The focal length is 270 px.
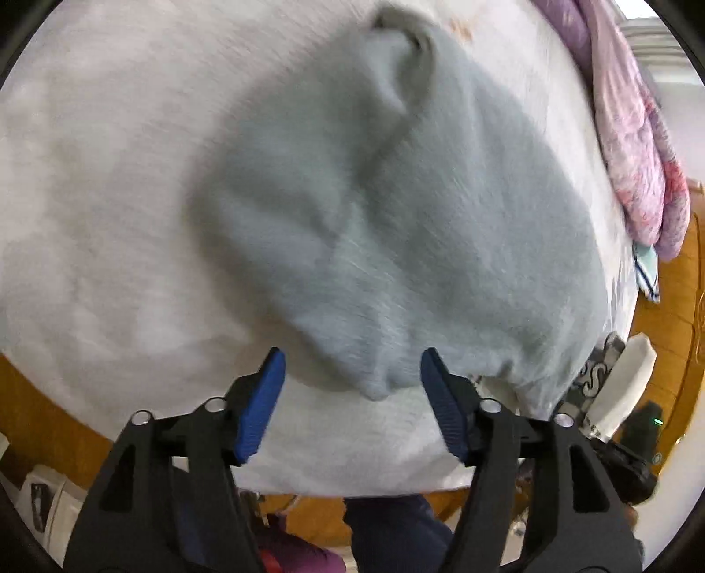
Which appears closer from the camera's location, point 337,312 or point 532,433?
point 532,433

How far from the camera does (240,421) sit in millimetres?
68

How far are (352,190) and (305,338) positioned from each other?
0.268 ft

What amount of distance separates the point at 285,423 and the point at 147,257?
0.124 meters

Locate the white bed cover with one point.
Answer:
[110,199]

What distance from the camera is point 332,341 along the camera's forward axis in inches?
5.57

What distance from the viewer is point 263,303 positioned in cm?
13.2

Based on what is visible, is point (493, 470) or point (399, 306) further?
point (399, 306)

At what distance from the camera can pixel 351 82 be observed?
116 mm

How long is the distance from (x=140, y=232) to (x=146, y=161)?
0.115 ft

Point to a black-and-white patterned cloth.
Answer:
[595, 375]

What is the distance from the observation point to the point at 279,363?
0.358 ft

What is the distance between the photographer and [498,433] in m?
0.060

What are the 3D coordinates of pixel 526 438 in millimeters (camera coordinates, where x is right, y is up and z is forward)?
(55, -49, 63)

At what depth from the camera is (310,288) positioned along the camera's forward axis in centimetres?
13.2

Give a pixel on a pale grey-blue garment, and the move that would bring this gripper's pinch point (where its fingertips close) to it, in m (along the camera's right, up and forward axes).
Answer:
[397,221], offset (0.023, 0.068, 0.007)

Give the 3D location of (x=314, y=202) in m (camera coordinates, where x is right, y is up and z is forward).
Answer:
(-0.018, 0.039, 0.123)

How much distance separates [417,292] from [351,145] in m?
0.089

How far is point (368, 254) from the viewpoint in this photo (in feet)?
0.452

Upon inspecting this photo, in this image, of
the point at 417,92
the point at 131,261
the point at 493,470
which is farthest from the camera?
the point at 417,92
